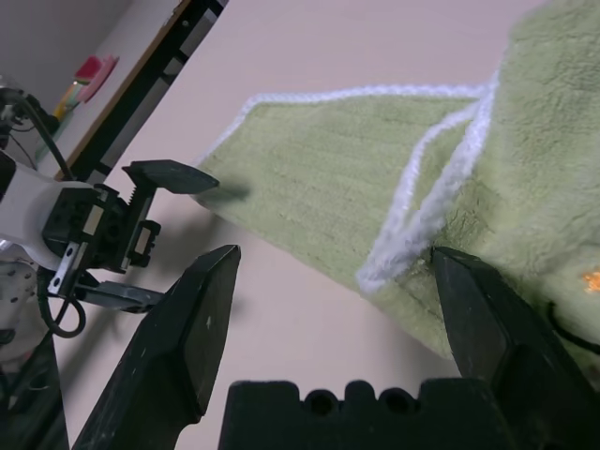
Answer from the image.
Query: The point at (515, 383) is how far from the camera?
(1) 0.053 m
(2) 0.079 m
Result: (2)
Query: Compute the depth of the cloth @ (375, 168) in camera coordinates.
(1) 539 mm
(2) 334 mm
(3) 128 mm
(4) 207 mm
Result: (4)
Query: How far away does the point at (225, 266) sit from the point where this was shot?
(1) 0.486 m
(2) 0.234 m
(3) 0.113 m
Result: (3)
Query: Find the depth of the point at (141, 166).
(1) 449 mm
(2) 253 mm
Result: (2)
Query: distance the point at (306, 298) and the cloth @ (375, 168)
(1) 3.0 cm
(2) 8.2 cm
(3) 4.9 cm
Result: (2)
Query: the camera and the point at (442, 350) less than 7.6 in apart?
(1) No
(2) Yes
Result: (2)
